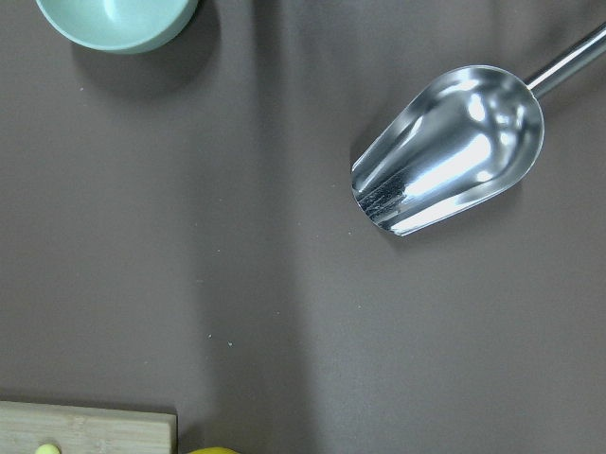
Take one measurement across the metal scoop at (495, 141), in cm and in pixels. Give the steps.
True span ≈ 9.5 cm
Edge pixels: (459, 68), (516, 182)
Apparent span = √((516 − 459)² + (182 − 68)²) = 127 px
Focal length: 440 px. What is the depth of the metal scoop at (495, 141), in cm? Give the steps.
Distance from the camera = focal length × true span ÷ apparent span = 440 × 9.5 ÷ 127 = 32.9 cm
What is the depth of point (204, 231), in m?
0.38
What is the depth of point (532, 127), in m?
0.32
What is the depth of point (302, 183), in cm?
37.5
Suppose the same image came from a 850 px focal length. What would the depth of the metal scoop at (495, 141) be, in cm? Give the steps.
Distance from the camera = focal length × true span ÷ apparent span = 850 × 9.5 ÷ 127 = 63.6 cm
